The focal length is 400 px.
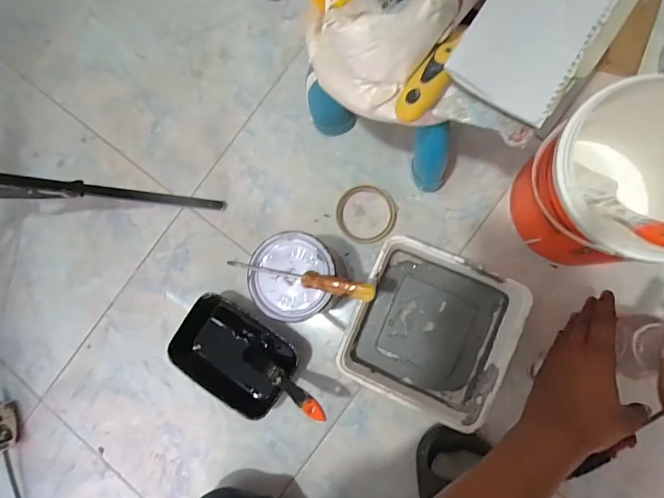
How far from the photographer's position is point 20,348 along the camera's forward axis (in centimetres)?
65.3

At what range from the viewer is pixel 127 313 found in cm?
62.9

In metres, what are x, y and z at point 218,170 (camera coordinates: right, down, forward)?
(-0.181, -0.126, 0.635)

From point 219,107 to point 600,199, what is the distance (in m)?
0.559

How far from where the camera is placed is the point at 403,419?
56.2cm

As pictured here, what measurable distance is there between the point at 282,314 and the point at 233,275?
0.184 m

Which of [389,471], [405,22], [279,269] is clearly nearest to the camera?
[405,22]

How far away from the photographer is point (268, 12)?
25.21 inches

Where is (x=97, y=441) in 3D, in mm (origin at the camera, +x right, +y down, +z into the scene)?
(-373, 306, 631)

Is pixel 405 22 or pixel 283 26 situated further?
pixel 283 26

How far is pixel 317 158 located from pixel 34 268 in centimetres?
51.3

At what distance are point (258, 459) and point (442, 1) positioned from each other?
24.22 inches

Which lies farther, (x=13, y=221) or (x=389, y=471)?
(x=13, y=221)

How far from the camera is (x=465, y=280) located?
1.875 ft

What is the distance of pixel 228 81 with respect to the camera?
65.2 cm

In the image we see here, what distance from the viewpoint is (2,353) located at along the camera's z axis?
25.54 inches

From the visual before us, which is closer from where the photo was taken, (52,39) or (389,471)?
(389,471)

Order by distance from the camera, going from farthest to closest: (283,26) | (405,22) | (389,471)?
(283,26) > (389,471) > (405,22)

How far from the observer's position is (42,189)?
48.3 centimetres

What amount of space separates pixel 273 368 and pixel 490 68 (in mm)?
444

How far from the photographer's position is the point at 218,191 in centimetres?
63.2

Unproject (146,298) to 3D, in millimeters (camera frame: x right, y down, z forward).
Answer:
(-296, 78, 632)

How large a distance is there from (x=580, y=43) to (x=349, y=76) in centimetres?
21.6
